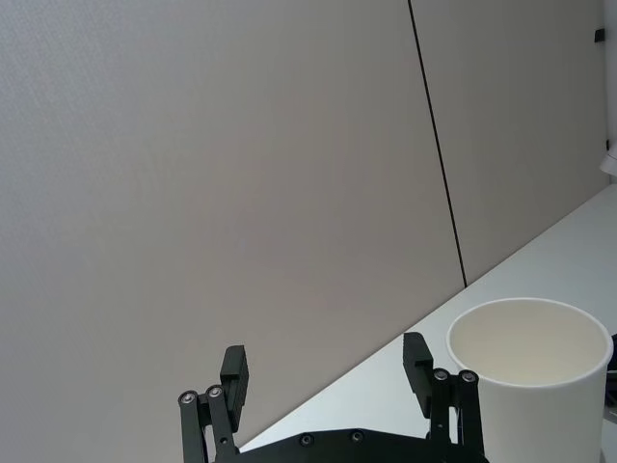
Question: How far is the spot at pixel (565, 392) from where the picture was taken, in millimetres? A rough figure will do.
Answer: It's about 192 millimeters away.

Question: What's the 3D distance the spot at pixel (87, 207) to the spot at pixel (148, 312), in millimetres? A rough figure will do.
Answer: 91 millimeters or so.

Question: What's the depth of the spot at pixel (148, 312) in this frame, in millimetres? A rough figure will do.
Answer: 297 millimeters or so.

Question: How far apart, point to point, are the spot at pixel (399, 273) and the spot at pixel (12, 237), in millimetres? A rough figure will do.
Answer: About 356 millimeters apart.

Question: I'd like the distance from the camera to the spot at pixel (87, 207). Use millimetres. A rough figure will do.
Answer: Roughly 266 millimeters from the viewpoint.

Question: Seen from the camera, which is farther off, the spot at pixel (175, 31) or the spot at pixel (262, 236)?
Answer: I'd go with the spot at pixel (262, 236).

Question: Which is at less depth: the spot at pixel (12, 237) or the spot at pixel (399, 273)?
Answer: Going with the spot at pixel (12, 237).

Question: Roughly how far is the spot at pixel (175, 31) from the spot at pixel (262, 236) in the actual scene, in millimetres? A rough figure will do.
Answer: ~175 millimeters

